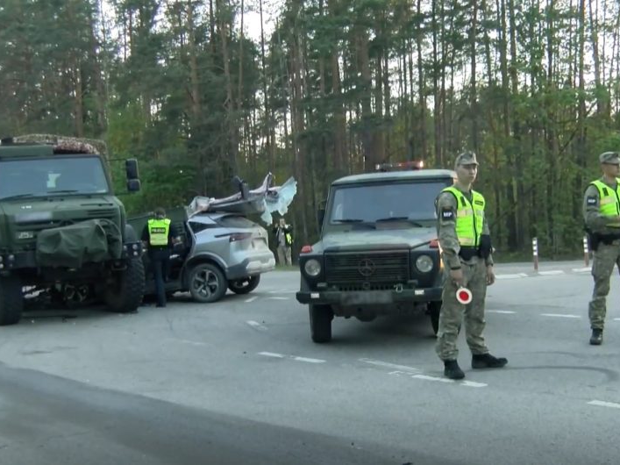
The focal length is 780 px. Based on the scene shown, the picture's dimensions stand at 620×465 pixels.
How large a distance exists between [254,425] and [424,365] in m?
2.59

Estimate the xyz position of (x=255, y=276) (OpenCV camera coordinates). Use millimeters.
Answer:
(-1146, 935, 16479)

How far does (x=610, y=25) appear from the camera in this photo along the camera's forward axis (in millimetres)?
37948

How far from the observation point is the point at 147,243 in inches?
568

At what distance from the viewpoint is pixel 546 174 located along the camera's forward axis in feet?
123

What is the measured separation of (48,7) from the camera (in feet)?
135

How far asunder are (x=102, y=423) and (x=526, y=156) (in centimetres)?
3396

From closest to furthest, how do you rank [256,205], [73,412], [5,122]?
[73,412], [256,205], [5,122]

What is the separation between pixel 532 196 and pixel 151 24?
21315 millimetres

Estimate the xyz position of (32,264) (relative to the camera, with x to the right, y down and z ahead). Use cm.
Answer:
(-434, 50, 1235)

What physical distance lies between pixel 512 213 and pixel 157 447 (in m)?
38.0

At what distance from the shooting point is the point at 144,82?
3835cm

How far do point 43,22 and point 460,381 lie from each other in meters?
38.5

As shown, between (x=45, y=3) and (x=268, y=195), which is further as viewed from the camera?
(x=45, y=3)

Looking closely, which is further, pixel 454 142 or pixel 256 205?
pixel 454 142

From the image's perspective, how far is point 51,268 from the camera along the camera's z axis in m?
12.6

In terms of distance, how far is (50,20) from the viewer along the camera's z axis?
4073 cm

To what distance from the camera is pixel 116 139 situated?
143 feet

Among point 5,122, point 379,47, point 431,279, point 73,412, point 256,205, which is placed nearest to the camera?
point 73,412

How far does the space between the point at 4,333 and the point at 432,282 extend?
23.6 feet

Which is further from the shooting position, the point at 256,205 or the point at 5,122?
the point at 5,122

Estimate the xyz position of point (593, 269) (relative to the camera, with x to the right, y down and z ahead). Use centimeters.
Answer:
(325, 43, 884)

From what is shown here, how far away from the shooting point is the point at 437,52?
1515 inches
